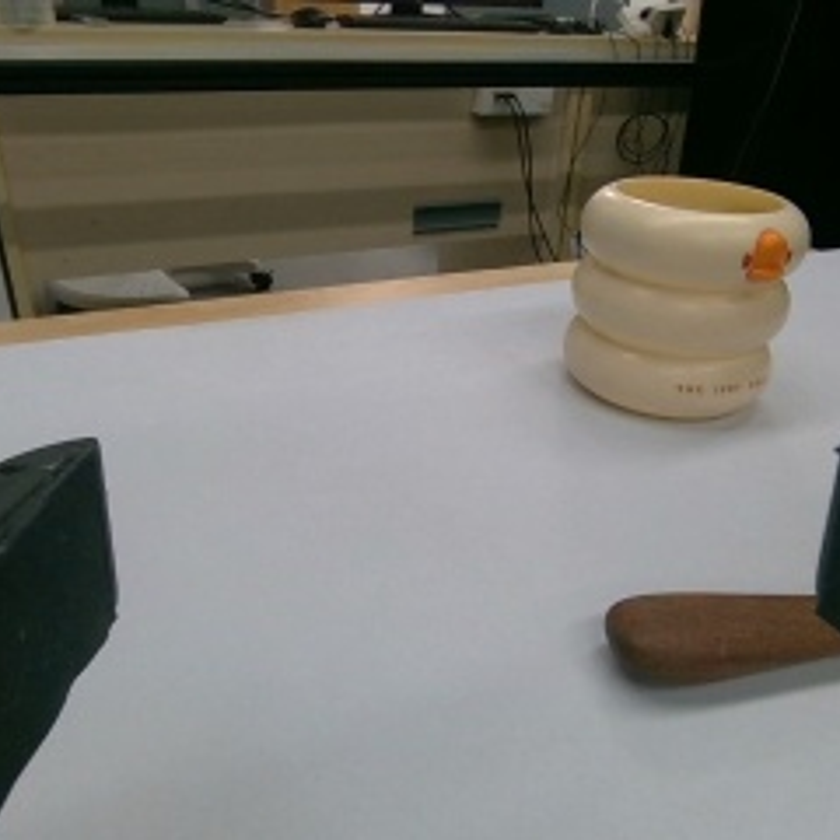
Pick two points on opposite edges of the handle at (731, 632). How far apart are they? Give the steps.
Real size ≈ 2.5 cm
Edge pixels: (731, 596), (731, 677)
Size in the image = 677 - 596 = 81 px
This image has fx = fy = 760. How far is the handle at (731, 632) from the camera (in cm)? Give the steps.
Depth = focal length * real size / size in the image = 760 * 2.5 / 81 = 23.5 cm
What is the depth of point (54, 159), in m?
1.307
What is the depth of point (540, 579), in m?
0.263
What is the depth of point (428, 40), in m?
1.445
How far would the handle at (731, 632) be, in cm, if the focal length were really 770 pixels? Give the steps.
Depth = focal length * real size / size in the image = 770 * 2.5 / 81 = 23.8 cm
